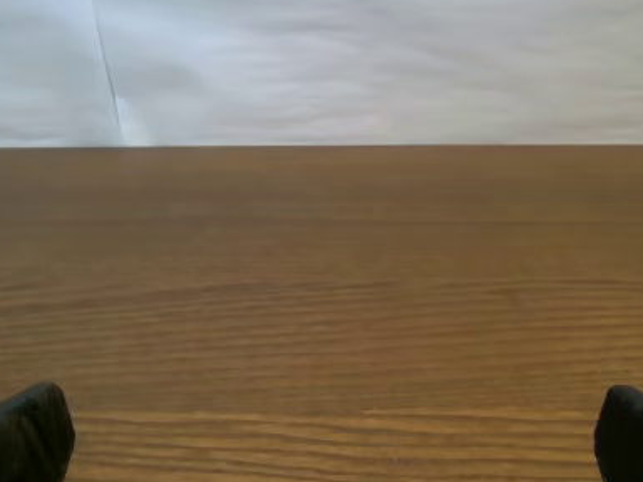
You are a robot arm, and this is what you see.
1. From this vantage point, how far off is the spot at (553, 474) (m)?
0.27 m
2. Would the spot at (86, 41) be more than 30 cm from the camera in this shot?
yep
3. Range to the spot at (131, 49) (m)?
0.58 m
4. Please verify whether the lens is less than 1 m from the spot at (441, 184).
yep
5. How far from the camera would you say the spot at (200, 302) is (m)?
0.40 m
